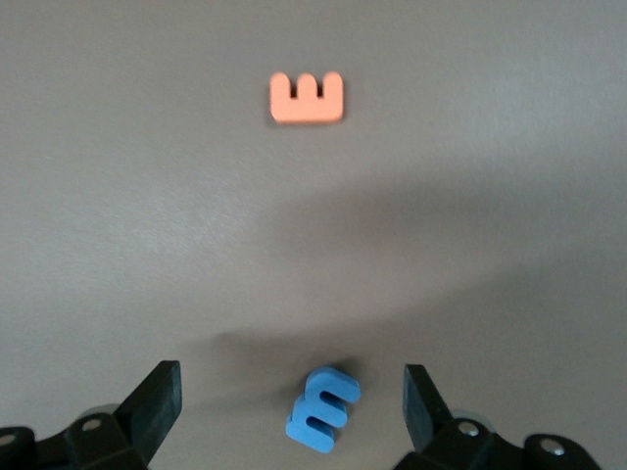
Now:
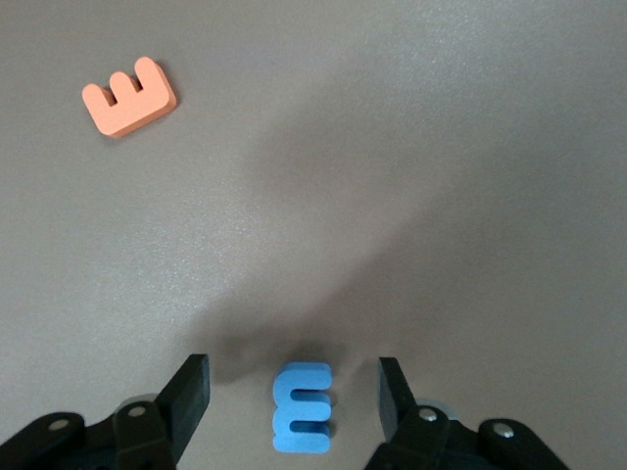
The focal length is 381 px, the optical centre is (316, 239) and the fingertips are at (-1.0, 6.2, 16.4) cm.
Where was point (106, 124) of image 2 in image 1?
[278, 110]
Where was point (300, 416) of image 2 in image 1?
[319, 415]
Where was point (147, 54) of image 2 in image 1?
[338, 69]
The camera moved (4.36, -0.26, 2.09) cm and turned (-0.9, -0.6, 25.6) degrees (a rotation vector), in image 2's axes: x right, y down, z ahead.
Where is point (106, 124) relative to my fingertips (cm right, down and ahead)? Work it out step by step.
Same point in image 1: (278, 110)
Lens distortion: small
Without the rotation = (278, 110) rotated by (0.9, 0.6, -25.6) degrees = (228, 132)
Disparity in x = 228 - 106 = 122 px
Pixels from centre = 228 - 316 = -88 px
Depth = (focal length * move right - pixels from centre * move ahead) / disparity = (381 * 4.36 - (-88) * 2.09) / 122 = (1661.16 - (-183.92)) / 122 = 1845.08 / 122 = 15.1 cm
Right of the camera = (x - centre x) * depth / focal length = (106 - 316) * 15.1 / 381 = -8.3 cm
Down from the camera = (y - centre y) * depth / focal length = (124 - 239) * 15.1 / 381 = -4.6 cm
From the fingertips = (right, down, depth) - fingertips = (-8.3, -4.6, 15.1) - (-1.0, 6.2, 16.4) = (-7.3, -10.8, -1.3) cm
Is that point where the fingertips would close? no
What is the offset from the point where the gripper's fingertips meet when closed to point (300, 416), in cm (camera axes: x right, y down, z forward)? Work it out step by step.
Same point in image 1: (319, 415)
Lens distortion: small
Without the rotation = (319, 415) rotated by (0.9, 0.6, -25.6) degrees = (397, 389)
Disparity in x = 397 - 300 = 97 px
Pixels from centre = 397 - 316 = 81 px
Depth = (focal length * move right - pixels from centre * move ahead) / disparity = (381 * 4.36 - 81 * 2.09) / 97 = (1661.16 - 169.29) / 97 = 1491.87 / 97 = 15.4 cm
Right of the camera = (x - centre x) * depth / focal length = (300 - 316) * 15.4 / 381 = -0.6 cm
Down from the camera = (y - centre y) * depth / focal length = (416 - 239) * 15.4 / 381 = 7.2 cm
From the fingertips = (right, down, depth) - fingertips = (-0.6, 7.2, 15.4) - (-1.0, 6.2, 16.4) = (0.4, 1.0, -1.0) cm
Is that point where the fingertips would close? yes
